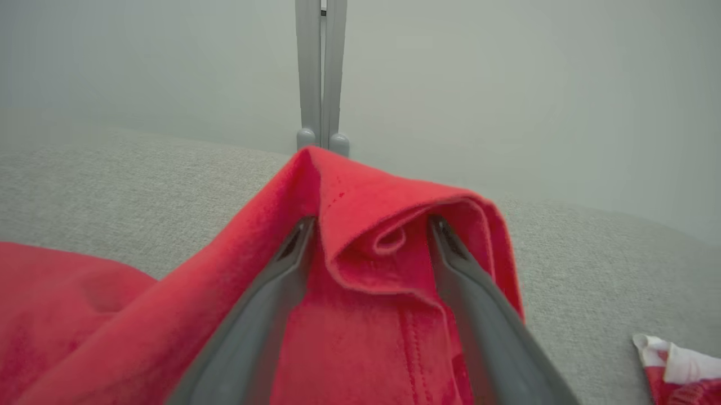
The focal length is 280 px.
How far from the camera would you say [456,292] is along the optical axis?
7.6cm

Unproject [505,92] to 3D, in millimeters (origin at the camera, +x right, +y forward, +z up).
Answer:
(238, 448, 177)

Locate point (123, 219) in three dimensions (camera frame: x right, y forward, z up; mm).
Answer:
(-162, 186, -12)

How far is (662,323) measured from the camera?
181mm

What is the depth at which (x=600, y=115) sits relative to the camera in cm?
44.6

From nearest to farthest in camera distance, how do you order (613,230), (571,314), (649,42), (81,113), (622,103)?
(571,314) < (613,230) < (649,42) < (622,103) < (81,113)

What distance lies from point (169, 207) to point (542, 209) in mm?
322

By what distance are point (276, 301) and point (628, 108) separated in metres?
0.606

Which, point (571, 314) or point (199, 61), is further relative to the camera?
point (199, 61)

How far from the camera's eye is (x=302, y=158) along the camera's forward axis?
112mm

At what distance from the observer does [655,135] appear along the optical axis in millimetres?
450

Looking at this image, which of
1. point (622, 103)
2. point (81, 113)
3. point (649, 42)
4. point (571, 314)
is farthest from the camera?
point (81, 113)

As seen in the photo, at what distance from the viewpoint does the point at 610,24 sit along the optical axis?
14.29 inches

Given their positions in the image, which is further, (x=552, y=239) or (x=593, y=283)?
(x=552, y=239)

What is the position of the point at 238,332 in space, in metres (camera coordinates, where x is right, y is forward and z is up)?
(-0.026, 0.060, -0.029)

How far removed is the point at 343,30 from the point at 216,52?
230 mm

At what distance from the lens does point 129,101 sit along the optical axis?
1.867 ft

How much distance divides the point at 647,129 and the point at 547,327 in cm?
50.3

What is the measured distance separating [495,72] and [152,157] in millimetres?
468

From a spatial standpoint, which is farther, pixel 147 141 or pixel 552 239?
pixel 147 141

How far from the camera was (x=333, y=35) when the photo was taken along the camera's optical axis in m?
0.435

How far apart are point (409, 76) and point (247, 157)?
12.38 inches

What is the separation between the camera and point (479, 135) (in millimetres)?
504
